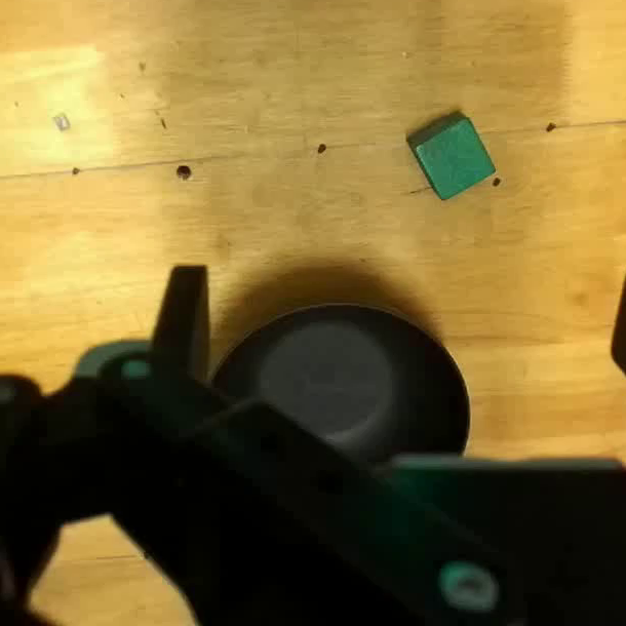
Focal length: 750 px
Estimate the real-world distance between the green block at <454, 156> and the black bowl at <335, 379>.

Best guess: 7.0 inches.

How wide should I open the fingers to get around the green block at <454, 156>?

Approximately 1.6 inches.

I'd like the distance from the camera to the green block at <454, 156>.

It's roughly 18.8 inches from the lens.

